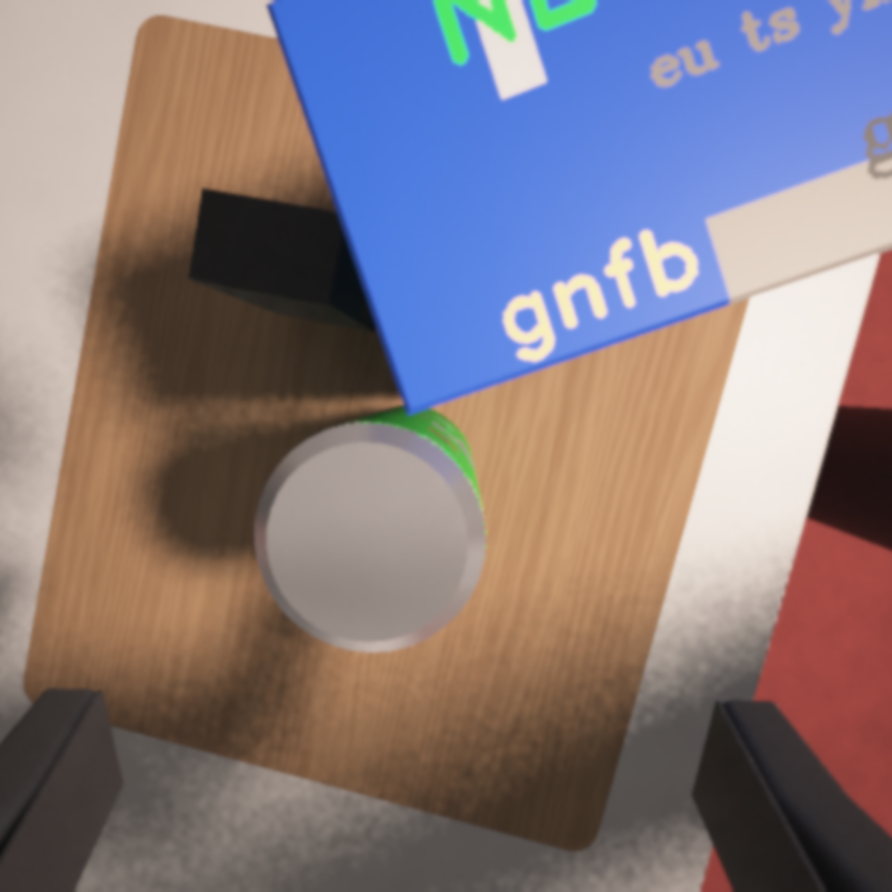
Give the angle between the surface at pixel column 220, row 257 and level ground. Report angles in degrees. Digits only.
0
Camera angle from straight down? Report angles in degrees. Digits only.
5
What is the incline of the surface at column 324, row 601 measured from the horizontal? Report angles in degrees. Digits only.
0
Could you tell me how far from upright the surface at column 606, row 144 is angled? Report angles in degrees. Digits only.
90
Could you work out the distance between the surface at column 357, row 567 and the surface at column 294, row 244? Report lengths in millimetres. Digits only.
89
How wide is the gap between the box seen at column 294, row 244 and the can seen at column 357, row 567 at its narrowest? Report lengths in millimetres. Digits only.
31
